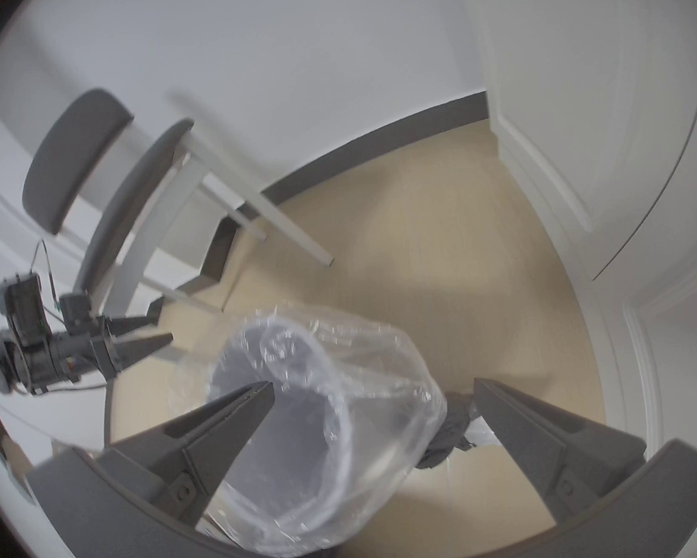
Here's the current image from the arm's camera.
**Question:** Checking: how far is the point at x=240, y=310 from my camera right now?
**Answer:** About 27.5in.

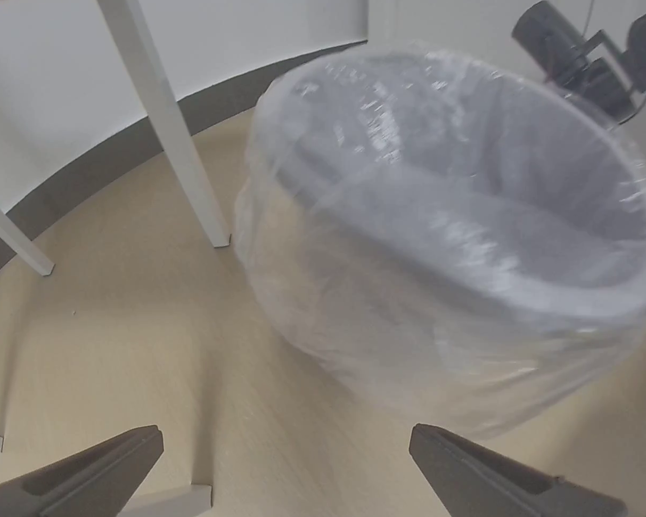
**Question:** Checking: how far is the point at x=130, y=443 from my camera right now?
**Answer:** About 2.4in.

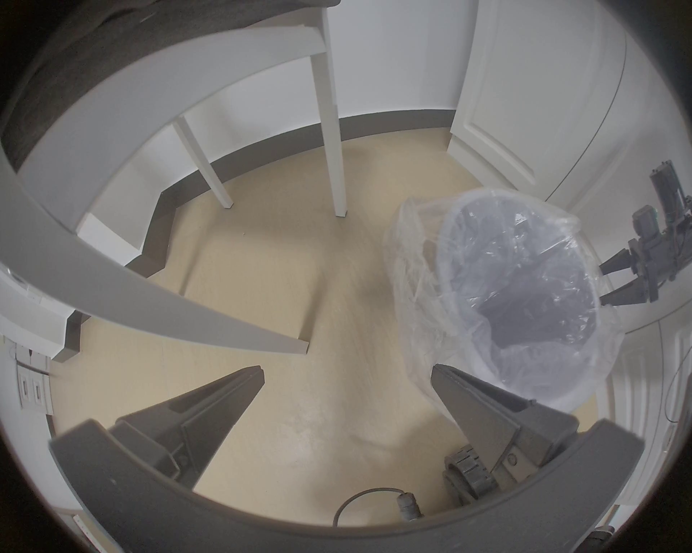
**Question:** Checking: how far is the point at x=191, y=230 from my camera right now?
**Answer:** About 19.3in.

